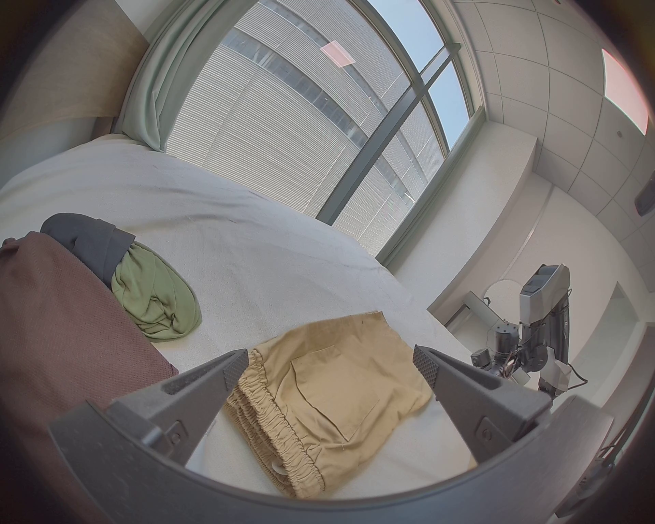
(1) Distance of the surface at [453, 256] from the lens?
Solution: About 1.715 metres
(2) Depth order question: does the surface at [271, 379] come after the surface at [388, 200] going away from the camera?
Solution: Nope
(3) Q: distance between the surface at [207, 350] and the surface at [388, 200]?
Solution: About 1.965 metres
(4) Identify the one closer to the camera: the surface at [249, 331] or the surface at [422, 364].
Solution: The surface at [422, 364]
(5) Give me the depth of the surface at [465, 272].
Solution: About 1.928 metres
